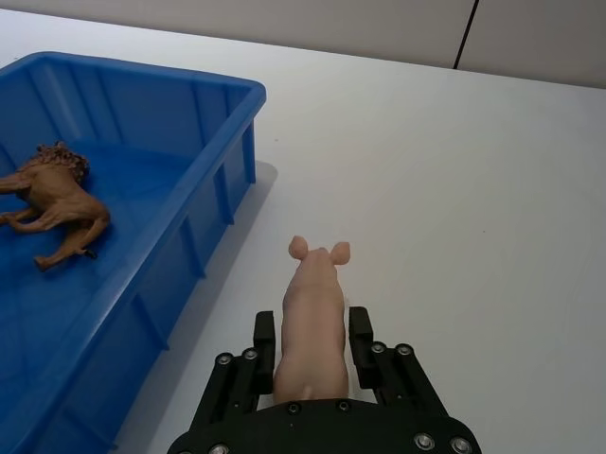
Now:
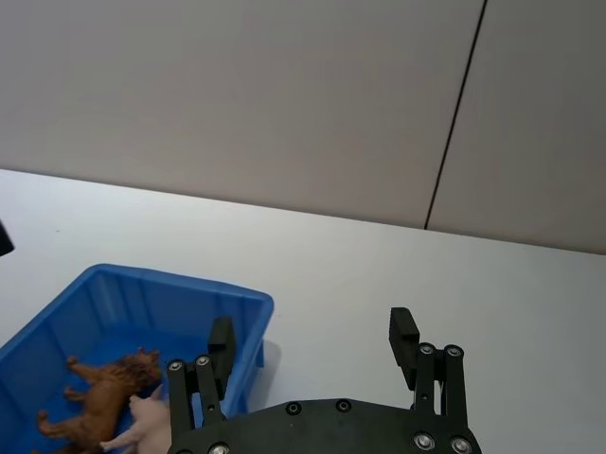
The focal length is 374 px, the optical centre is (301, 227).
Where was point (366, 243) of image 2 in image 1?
[383, 80]
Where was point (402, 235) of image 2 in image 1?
[427, 74]
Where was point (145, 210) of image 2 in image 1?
[122, 44]
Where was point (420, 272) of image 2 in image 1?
[447, 108]
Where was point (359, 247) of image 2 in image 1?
[374, 83]
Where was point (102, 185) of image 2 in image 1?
[72, 21]
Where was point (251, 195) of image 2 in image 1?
[247, 31]
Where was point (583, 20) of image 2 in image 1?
out of view
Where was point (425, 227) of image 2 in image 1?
[454, 67]
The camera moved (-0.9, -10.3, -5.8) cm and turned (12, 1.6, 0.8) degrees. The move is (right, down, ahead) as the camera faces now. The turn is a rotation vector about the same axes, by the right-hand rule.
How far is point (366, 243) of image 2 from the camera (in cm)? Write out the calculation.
Same point in image 1: (383, 80)
Lens distortion: small
With the camera's turn undone = (383, 80) rotated by (-12, -1.6, -0.8) degrees = (366, 164)
Parallax in y = 164 - 243 = -79 px
Pixels from centre = 164 - 227 = -63 px
Depth = (focal length × move down - pixels from centre × move ahead) / parallax = (374 × (-10.3) - (-63) × (-5.8)) / (-79) = (-3852.2 - 365.4) / (-79) = -4217.6 / (-79) = 53.4 cm
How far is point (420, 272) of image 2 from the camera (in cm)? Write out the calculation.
Same point in image 1: (447, 108)
Lens distortion: small
With the camera's turn undone = (447, 108) rotated by (-12, -1.6, -0.8) degrees = (428, 189)
Parallax in y = 189 - 272 = -83 px
Pixels from centre = 189 - 227 = -38 px
Depth = (focal length × move down - pixels from centre × move ahead) / parallax = (374 × (-10.3) - (-38) × (-5.8)) / (-83) = (-3852.2 - 220.4) / (-83) = -4072.6 / (-83) = 49.1 cm
